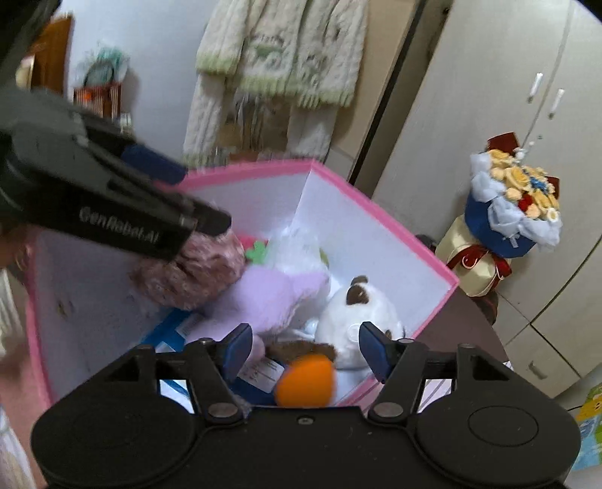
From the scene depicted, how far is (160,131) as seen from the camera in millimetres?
1187

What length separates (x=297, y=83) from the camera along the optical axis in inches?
30.42

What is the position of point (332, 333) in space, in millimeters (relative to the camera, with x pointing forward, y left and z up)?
(222, -23, -55)

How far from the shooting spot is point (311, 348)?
0.213 metres

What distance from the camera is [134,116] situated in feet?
3.384

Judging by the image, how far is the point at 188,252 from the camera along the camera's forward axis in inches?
7.61

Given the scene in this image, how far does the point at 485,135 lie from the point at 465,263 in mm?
382

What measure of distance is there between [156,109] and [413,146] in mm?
1183

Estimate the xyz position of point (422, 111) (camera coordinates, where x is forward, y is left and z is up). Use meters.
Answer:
(0.702, -0.358, 0.465)

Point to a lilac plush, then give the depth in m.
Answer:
(275, 290), 0.210 m

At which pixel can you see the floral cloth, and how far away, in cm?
(192, 271), 19.3 cm

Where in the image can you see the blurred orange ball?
(306, 381)

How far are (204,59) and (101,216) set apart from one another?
2.596 feet

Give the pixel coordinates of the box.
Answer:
(380, 222)

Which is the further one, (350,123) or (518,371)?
(350,123)

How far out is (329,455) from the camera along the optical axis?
0.147 ft

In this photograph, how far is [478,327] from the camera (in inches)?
14.67

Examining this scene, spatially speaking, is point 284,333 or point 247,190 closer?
point 284,333

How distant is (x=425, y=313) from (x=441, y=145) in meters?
0.682

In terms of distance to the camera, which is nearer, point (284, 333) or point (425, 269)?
point (284, 333)

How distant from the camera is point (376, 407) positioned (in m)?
0.057
